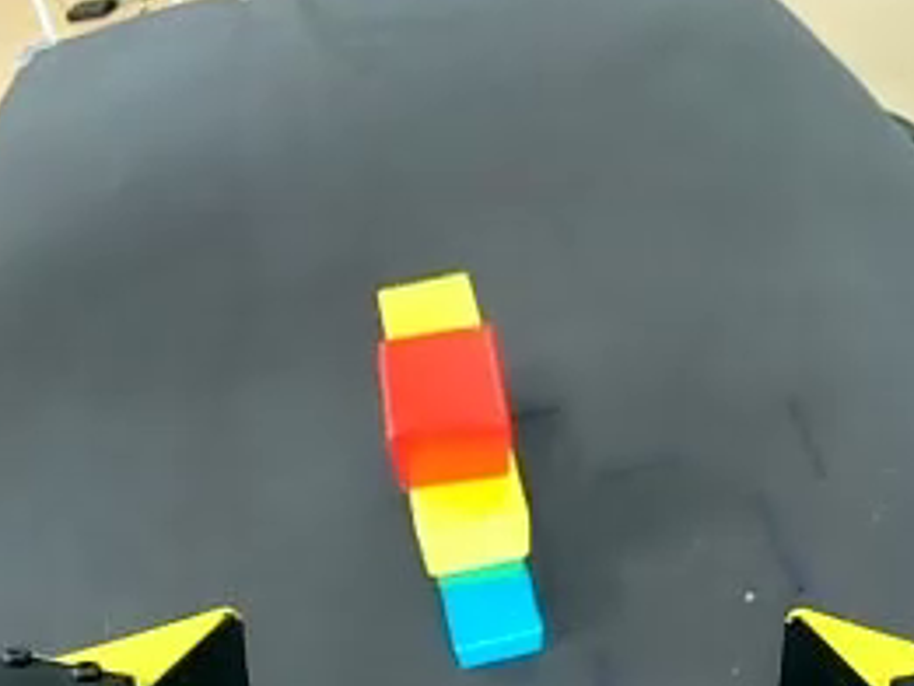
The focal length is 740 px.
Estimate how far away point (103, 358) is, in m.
0.333
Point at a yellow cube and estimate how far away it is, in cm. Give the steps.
Position in the image: (474, 526)
Opposite edges: (417, 535), (525, 508)
Size in pixels = sqrt((525 - 417)**2 + (535 - 508)**2) = 111 px
Real size ~ 3.1 cm
Distance from the camera = focal length * real size / size in pixels = 740 * 3.1 / 111 = 20.7 cm
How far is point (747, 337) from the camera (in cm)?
34.3
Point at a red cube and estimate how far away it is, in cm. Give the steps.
Position in the image: (442, 397)
Opposite edges: (433, 333), (456, 482)
Size in pixels = sqrt((456 - 433)**2 + (482 - 333)**2) = 151 px
Real size ~ 3.9 cm
Distance from the camera = focal length * real size / size in pixels = 740 * 3.9 / 151 = 19.1 cm
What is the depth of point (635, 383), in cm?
32.7
